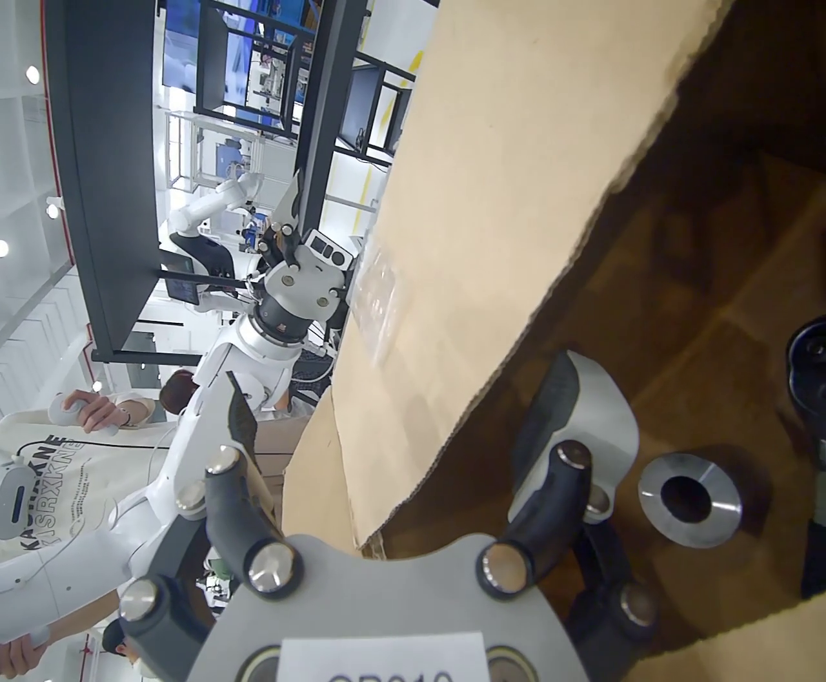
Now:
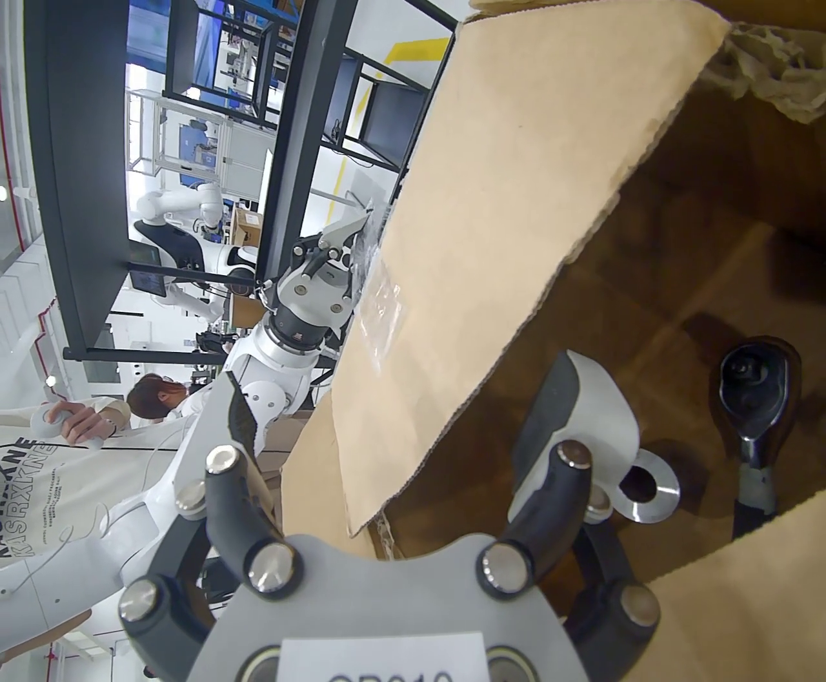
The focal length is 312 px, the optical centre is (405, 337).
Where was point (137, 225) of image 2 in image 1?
[172, 236]
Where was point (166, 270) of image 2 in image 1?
[198, 277]
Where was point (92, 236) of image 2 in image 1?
[120, 242]
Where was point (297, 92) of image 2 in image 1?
[316, 97]
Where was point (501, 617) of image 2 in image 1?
on the gripper
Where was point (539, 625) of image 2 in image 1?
on the gripper
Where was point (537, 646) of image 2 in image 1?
on the gripper
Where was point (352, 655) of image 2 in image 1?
on the gripper
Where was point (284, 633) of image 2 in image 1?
on the gripper
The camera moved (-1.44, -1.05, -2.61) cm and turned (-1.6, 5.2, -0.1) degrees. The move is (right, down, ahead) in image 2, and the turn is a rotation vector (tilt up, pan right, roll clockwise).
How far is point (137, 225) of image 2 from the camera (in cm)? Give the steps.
Match in image 1: (172, 236)
Lens distortion: too large to triangulate
Depth: about 116.1 cm
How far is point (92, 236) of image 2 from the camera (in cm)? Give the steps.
Match in image 1: (120, 242)
Lens distortion: too large to triangulate
Depth: about 50.1 cm
